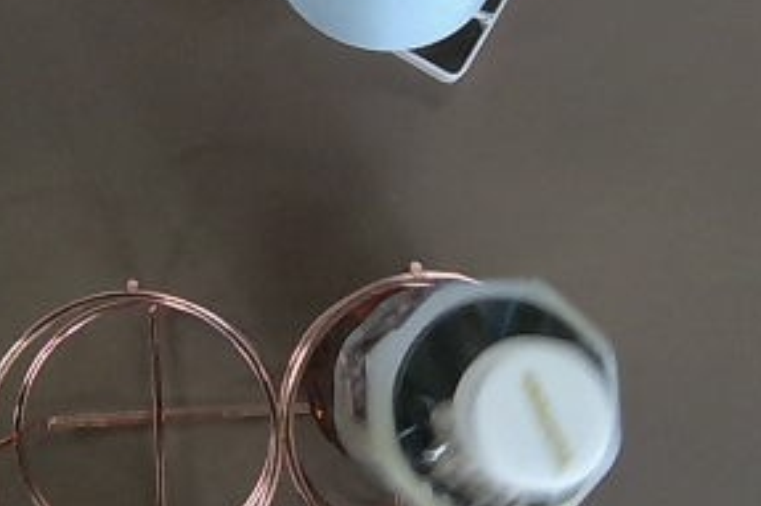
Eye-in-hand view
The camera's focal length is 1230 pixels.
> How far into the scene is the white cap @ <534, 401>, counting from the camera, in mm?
roughly 308 millimetres
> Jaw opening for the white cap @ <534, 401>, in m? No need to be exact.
roughly 0.04 metres
